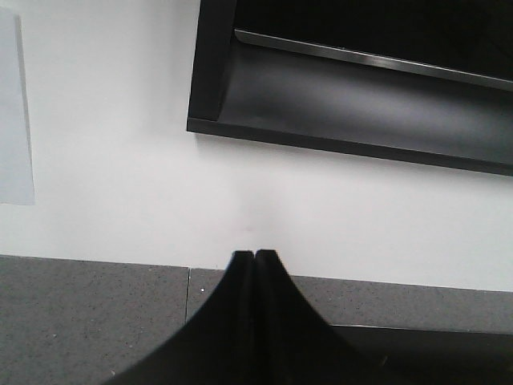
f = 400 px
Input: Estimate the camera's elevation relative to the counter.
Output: The camera is 53.9 cm above the counter.
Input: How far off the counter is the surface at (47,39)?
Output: The surface at (47,39) is 36.6 cm above the counter.
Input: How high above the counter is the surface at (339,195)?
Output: Relative to the counter, the height of the surface at (339,195) is 18.3 cm.
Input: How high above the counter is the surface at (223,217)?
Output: Measured up from the counter, the surface at (223,217) is at 11.8 cm.
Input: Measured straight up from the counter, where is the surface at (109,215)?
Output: Relative to the counter, the height of the surface at (109,215) is 10.5 cm.
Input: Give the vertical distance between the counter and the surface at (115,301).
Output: Relative to the counter, the height of the surface at (115,301) is 0.0 cm.
